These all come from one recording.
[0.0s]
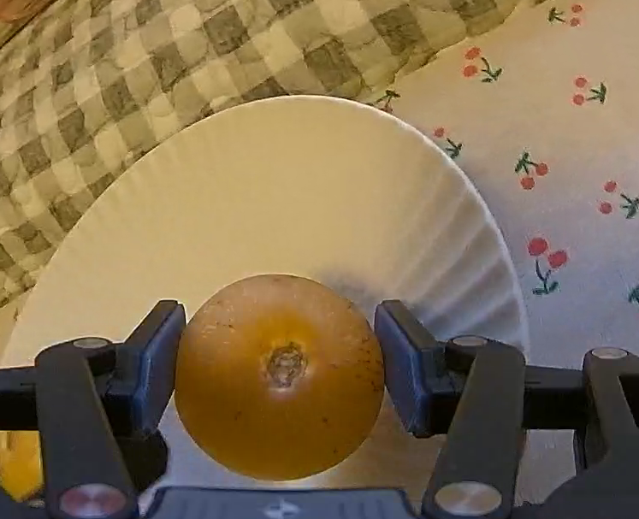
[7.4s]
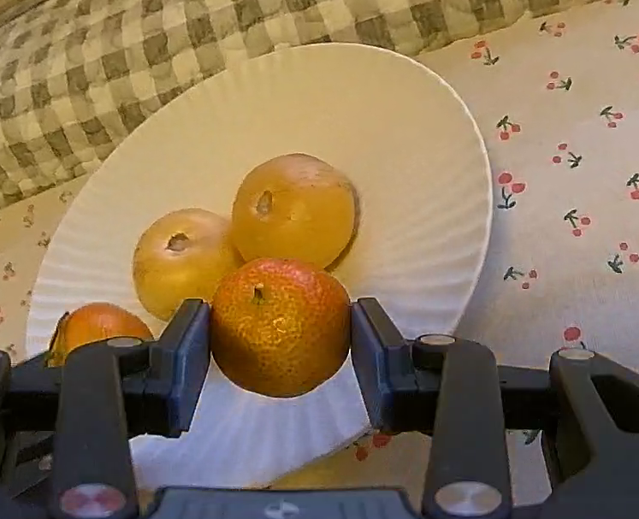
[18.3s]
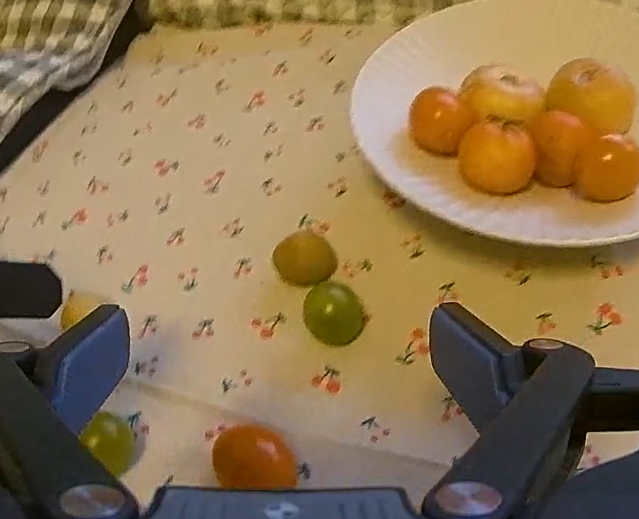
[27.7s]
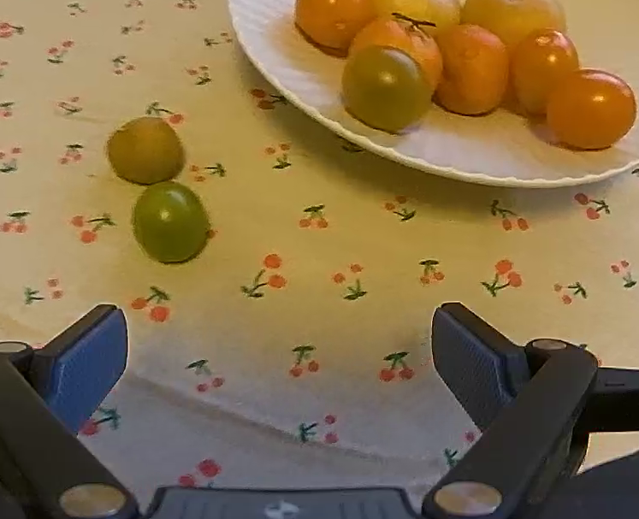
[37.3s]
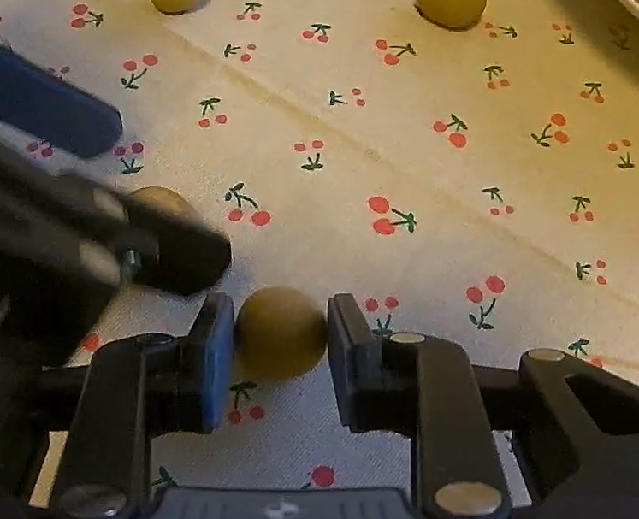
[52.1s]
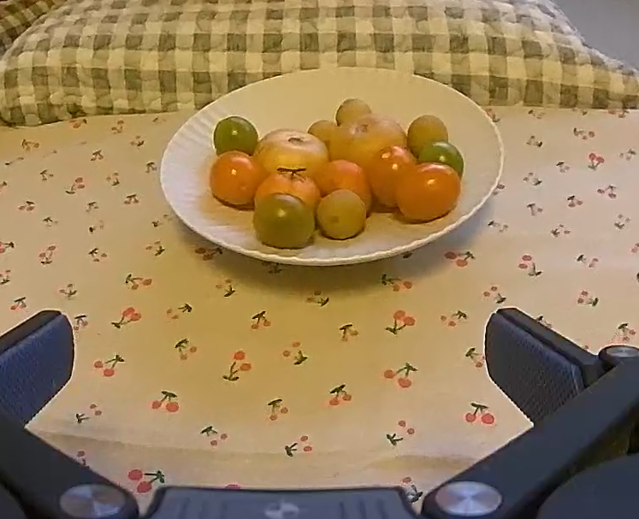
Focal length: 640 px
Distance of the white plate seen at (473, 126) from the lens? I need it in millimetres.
403

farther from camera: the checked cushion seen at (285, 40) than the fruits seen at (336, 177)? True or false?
True.

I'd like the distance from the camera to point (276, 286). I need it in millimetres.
366

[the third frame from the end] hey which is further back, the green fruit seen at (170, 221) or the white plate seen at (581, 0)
white plate

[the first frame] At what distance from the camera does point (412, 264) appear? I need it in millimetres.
172

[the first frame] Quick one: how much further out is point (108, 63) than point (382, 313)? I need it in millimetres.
139

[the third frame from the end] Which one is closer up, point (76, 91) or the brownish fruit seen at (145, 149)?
brownish fruit seen at (145, 149)

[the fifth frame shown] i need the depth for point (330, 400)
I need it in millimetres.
180

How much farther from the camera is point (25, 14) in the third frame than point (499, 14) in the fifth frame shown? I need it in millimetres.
234

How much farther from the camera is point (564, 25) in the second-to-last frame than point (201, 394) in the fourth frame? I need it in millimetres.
58

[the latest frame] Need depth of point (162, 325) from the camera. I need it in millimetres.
349

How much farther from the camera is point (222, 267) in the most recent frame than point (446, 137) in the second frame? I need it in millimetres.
146

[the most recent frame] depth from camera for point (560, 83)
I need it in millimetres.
479

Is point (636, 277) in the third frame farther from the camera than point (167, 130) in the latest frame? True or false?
False.

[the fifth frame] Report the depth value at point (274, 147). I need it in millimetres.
219

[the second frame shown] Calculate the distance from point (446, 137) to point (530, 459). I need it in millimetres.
121

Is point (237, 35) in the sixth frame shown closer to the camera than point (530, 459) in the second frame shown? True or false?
False.

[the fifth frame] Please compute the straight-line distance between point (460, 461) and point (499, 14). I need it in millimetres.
238

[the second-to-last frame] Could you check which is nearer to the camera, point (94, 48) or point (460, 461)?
point (460, 461)

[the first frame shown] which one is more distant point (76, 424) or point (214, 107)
point (214, 107)

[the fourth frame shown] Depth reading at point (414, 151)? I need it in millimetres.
212

